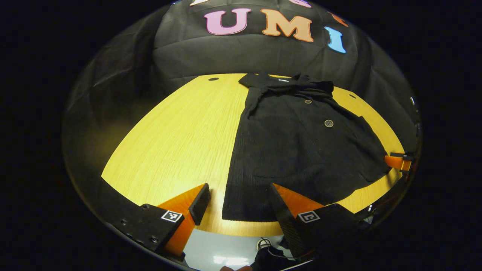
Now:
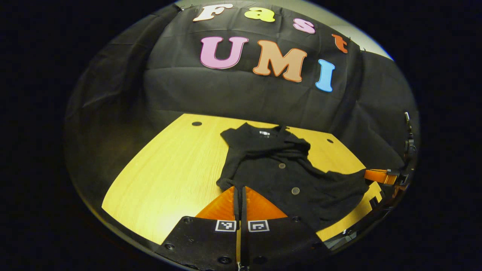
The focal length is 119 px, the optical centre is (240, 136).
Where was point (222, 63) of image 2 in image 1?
[230, 29]
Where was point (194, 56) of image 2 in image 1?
[201, 29]
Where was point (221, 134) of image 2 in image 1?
[239, 81]
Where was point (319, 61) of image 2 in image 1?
[325, 27]
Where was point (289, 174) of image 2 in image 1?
[318, 109]
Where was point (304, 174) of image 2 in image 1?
[334, 113]
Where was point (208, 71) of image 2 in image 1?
[217, 38]
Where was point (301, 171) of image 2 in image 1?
[330, 109]
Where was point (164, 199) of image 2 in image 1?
[174, 138]
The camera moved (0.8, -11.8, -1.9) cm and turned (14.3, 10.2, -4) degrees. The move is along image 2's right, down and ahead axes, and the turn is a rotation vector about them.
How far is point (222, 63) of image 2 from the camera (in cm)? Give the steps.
Same point in image 1: (230, 29)
Lens distortion: too large to triangulate
Estimated depth ≈ 59.8 cm
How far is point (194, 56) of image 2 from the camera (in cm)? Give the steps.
Same point in image 1: (201, 29)
Lens distortion: too large to triangulate
Estimated depth ≈ 55.6 cm
